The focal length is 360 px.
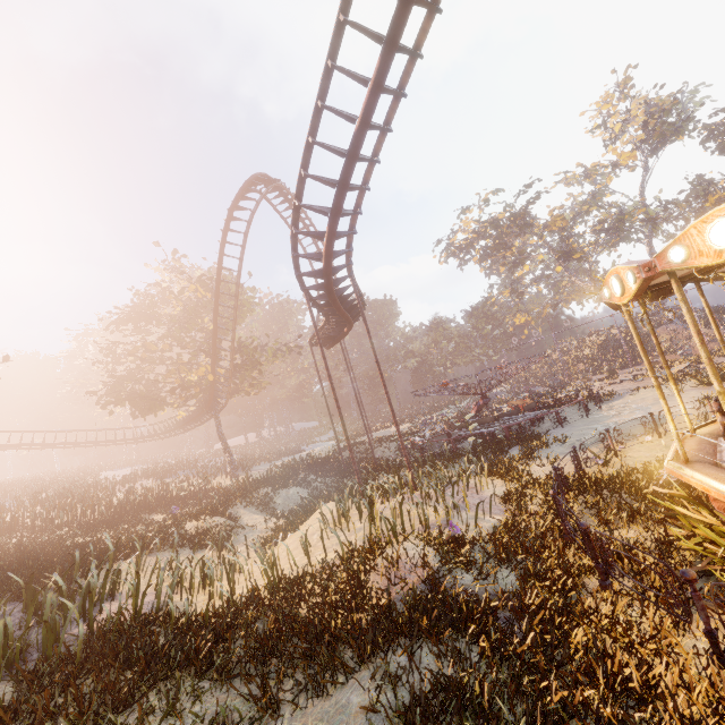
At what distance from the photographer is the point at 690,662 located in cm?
486

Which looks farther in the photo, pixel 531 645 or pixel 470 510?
pixel 470 510

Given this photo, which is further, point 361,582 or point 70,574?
point 70,574

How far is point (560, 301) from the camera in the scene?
56.1m

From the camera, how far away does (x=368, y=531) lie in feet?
36.0

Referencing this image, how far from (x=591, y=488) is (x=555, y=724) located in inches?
308

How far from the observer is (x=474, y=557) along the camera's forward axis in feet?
25.1

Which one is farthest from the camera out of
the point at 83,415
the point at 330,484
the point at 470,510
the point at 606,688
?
the point at 83,415

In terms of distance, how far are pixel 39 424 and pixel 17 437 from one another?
30.3ft

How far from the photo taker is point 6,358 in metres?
17.9

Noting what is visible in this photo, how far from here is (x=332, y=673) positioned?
16.7 feet

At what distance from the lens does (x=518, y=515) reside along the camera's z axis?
10180 mm

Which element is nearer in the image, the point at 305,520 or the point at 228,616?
the point at 228,616

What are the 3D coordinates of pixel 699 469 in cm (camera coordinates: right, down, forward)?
(595, 189, 640)

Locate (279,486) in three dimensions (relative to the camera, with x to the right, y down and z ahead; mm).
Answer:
(-4867, 7250, 21188)

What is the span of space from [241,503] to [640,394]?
24.0m

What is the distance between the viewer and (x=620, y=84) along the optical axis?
158ft

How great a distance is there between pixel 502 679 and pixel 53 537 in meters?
21.2

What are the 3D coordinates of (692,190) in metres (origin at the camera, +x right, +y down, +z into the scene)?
(51.13, -26.57, 56.12)

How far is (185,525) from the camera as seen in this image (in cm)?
1606

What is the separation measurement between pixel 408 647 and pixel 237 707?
2.43 m

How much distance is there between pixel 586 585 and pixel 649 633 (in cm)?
152

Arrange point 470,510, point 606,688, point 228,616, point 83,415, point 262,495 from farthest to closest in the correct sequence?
point 83,415 > point 262,495 > point 470,510 > point 228,616 > point 606,688
